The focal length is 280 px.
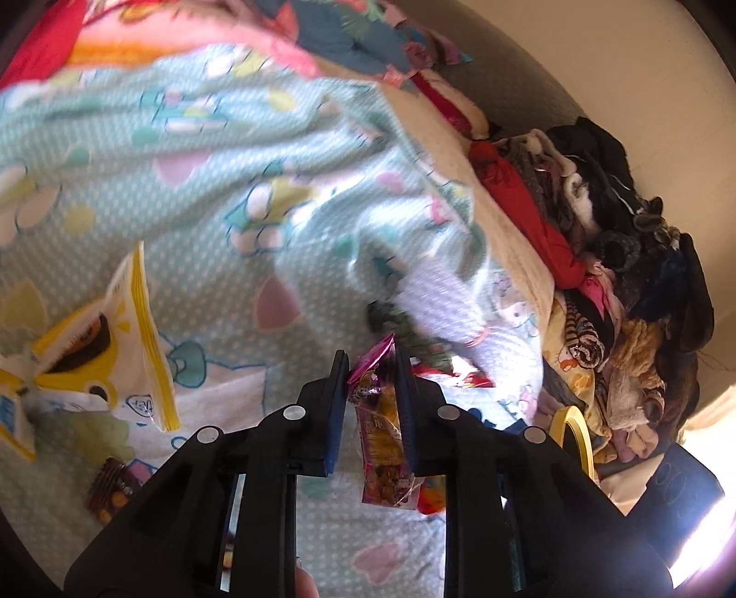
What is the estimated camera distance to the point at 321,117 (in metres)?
0.239

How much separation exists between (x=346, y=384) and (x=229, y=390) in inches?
2.38

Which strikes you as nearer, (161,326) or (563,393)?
(161,326)

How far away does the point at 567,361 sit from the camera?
2.485 ft

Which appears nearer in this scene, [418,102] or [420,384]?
[420,384]

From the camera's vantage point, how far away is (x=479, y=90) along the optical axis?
1.094 m

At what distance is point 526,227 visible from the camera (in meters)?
0.688

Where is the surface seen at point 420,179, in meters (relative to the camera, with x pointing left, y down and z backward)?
(-0.068, -0.145, -0.337)

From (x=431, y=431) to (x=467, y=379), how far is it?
0.145 m

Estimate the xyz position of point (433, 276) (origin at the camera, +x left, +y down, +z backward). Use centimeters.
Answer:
(-4.7, -1.2, -19.7)

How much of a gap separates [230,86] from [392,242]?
0.210m

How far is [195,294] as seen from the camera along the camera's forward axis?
0.125m

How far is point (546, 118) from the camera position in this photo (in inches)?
39.23

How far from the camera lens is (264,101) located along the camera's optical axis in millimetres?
195

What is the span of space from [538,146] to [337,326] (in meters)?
0.942

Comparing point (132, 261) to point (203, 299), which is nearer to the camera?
point (132, 261)

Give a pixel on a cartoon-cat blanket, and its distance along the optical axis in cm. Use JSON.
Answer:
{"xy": [193, 193], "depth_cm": 13.8}

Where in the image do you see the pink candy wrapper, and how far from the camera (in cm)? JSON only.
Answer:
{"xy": [382, 428], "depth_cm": 10.4}

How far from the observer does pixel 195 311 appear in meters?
0.123
